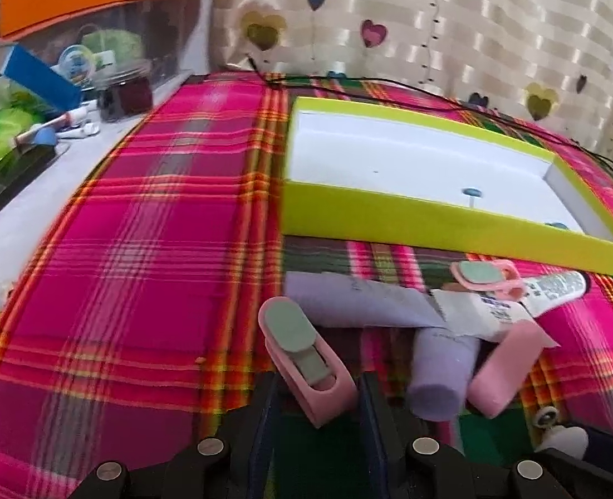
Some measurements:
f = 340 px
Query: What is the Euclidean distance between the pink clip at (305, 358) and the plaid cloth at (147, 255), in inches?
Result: 4.4 in
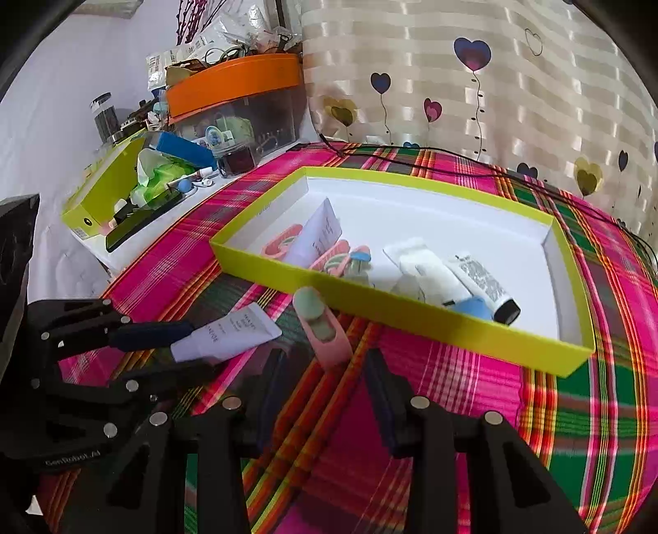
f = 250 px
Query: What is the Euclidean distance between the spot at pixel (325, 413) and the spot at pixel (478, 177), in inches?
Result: 14.4 in
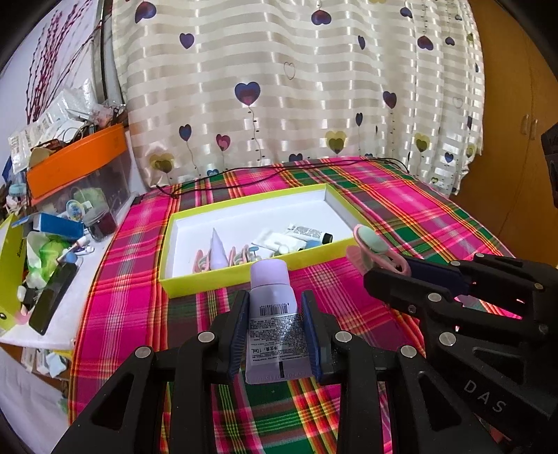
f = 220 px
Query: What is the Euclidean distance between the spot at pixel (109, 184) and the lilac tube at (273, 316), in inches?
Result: 21.0 in
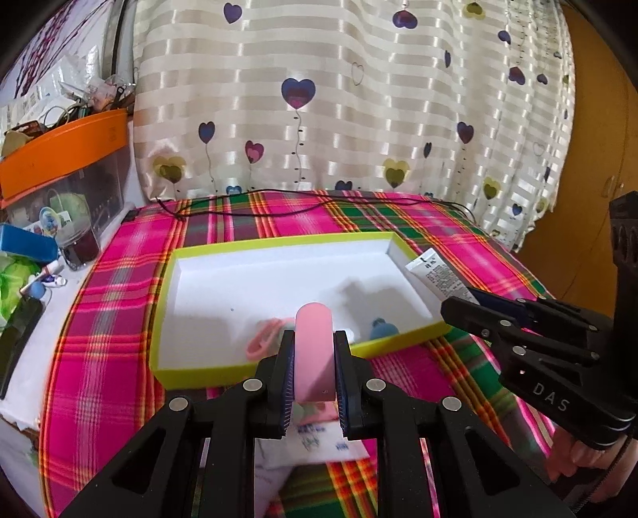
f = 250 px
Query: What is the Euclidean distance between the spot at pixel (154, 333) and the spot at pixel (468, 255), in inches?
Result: 18.0 in
